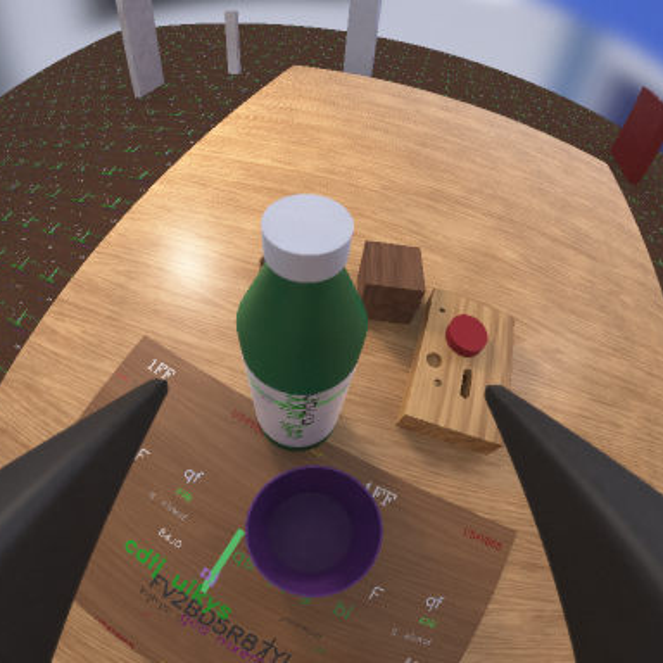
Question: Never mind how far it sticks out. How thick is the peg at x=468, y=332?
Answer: About 34 mm.

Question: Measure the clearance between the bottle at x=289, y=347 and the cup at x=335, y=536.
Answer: About 21 mm.

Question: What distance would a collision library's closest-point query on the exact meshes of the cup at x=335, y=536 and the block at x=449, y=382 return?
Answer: About 66 mm.

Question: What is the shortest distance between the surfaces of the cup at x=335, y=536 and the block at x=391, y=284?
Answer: About 142 mm.

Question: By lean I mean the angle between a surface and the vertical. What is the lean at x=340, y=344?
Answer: About 24 deg.

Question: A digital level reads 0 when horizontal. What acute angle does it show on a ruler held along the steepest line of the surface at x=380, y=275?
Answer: About 1 deg.

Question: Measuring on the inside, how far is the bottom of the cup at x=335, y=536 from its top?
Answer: About 45 mm.

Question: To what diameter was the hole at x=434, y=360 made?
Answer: About 13 mm.

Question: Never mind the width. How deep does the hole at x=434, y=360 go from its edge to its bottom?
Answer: About 6 mm.

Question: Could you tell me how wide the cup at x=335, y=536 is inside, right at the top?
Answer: About 72 mm.

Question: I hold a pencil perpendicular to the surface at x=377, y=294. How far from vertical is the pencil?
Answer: About 89 deg.

